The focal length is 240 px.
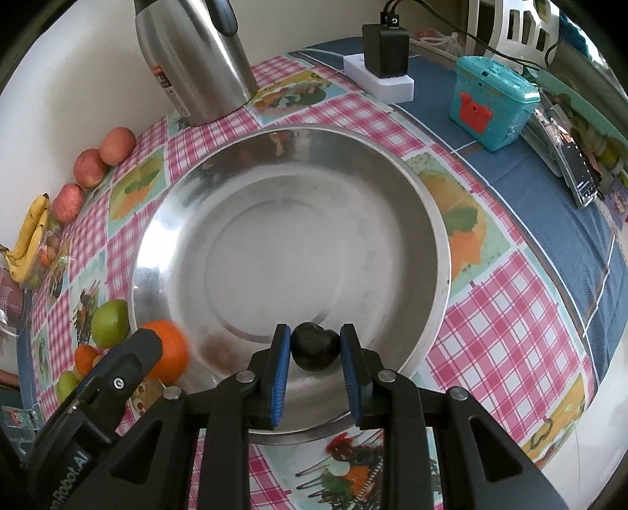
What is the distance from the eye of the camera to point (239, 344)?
6.24 inches

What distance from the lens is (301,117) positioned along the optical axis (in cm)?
23.0

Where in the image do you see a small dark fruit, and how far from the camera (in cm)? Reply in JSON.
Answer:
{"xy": [314, 345], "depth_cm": 11.7}

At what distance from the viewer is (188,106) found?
9.40 inches

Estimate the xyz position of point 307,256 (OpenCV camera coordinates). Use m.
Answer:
(-0.004, -0.010, 0.173)

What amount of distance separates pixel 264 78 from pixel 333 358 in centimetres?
40.9

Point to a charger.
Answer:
(384, 59)

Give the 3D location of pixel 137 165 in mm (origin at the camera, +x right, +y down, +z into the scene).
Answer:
(-271, -161, 272)

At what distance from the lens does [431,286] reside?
121 millimetres

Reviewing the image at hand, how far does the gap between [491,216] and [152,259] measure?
28.9 centimetres

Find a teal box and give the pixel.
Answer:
[490,102]

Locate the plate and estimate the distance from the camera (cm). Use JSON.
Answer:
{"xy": [294, 243], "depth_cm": 17.8}

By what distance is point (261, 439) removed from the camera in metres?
0.104

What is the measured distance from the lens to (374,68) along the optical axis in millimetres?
196

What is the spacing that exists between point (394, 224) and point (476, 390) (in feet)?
0.423

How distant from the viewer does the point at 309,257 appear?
6.77 inches

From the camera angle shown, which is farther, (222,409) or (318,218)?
(318,218)

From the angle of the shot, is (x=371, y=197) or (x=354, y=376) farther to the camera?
(x=371, y=197)

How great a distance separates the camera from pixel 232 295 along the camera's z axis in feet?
0.566

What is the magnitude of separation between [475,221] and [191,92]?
349 mm
